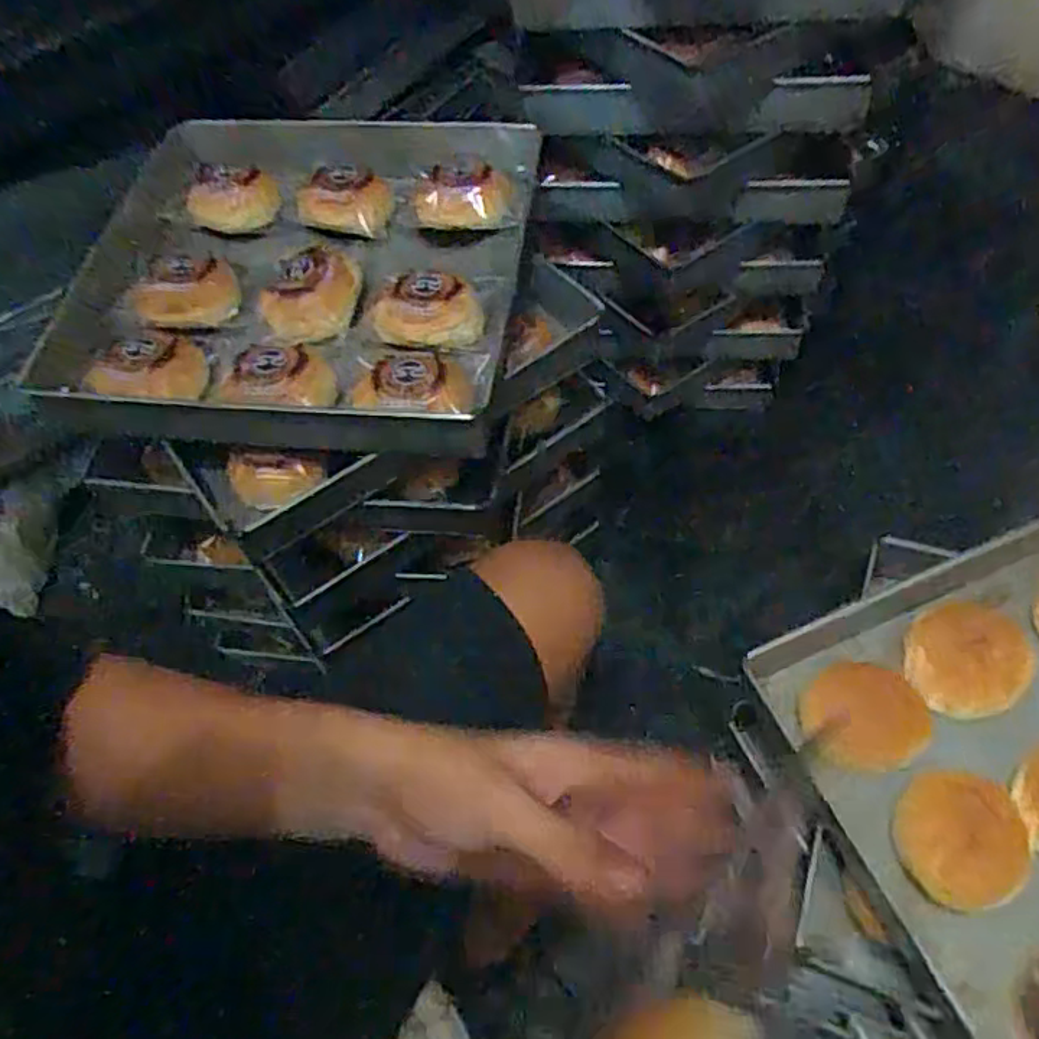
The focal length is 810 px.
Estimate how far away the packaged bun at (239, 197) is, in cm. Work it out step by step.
Edge pixels: (185, 201), (281, 201)
Real size ≈ 10.7 cm
Apparent size = 281 - 185 = 96 px
Distance = focal length · real size / apparent size = 810 · 10.7 / 96 = 90.3 cm
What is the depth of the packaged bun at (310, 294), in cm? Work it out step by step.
Edge pixels: (259, 294), (361, 294)
Real size ≈ 9.8 cm
Apparent size = 361 - 259 = 102 px
Distance = focal length · real size / apparent size = 810 · 9.8 / 102 = 77.8 cm
